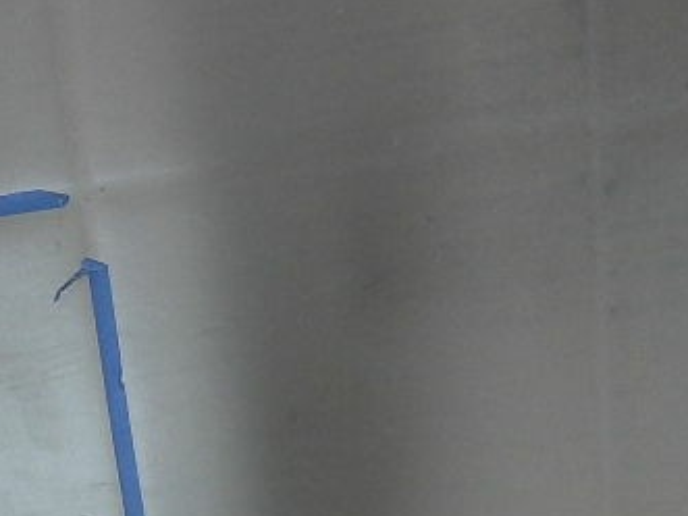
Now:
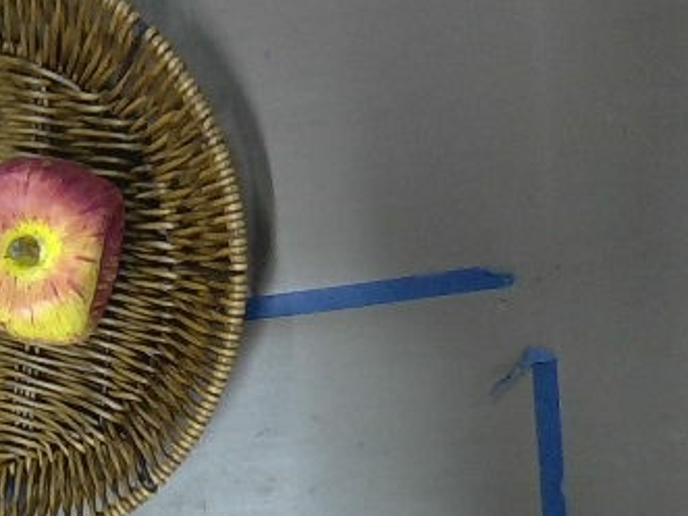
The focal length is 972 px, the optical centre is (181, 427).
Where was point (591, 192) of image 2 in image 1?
[120, 126]
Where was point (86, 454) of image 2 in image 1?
out of view
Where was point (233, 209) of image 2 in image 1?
out of view
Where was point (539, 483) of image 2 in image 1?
[101, 376]
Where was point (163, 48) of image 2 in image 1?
out of view
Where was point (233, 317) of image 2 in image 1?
out of view
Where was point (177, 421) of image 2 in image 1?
out of view
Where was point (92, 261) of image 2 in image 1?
out of view
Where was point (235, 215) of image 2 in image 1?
out of view
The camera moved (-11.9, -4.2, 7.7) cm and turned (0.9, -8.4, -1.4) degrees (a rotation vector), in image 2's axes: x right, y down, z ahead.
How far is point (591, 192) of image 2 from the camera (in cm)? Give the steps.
Match in image 1: (120, 126)
Lens distortion: small
With the camera's turn undone = (120, 126) rotated by (-0.9, 8.4, 1.4) degrees = (270, 142)
Disparity in x = 270 - 591 = -321 px
Pixels from centre = 270 - 181 = 89 px
Depth = (focal length * move right - pixels from centre * move ahead) / disparity = (972 * (-11.9) - 89 * 7.7) / (-321) = (-11566.8 - 685.3) / (-321) = -12252.1 / (-321) = 38.2 cm
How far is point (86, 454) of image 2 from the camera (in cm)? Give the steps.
Match in image 1: out of view, so can't triangulate
Estimated depth: about 43.2 cm
